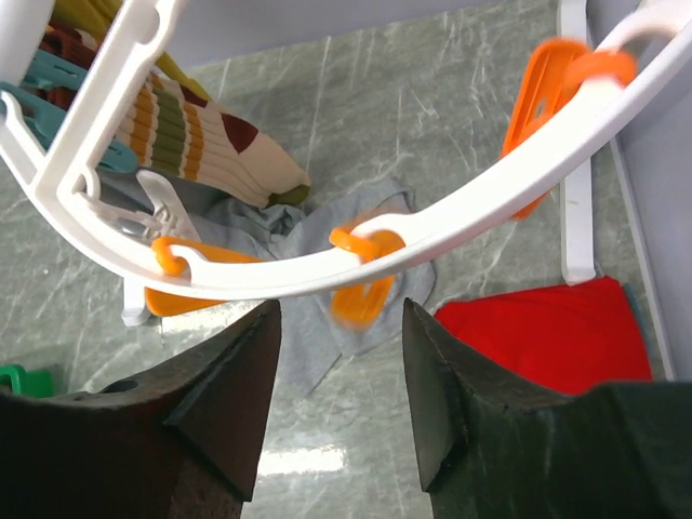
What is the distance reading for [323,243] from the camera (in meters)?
0.515

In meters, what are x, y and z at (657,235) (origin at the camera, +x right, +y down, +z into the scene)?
(0.354, -0.026, 0.489)

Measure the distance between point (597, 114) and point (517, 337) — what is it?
0.397 m

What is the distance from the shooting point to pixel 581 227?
1.592ft

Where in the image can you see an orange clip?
(362, 297)

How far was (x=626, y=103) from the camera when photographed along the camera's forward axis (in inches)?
3.00

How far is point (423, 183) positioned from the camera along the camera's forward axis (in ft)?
1.776

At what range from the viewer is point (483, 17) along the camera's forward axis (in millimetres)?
564

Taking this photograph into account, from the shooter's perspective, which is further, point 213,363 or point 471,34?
point 471,34

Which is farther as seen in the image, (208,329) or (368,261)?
(208,329)

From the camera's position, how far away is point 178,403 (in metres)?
0.068

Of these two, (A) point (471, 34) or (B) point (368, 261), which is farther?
(A) point (471, 34)

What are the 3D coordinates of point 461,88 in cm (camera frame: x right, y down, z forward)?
(14.0, -22.1, 55.3)

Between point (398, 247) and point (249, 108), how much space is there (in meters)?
0.564

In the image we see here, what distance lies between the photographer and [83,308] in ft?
1.933

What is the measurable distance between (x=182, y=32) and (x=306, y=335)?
1.440 ft

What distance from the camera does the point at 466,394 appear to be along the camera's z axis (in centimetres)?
7.0

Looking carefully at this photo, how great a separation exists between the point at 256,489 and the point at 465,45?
0.626m
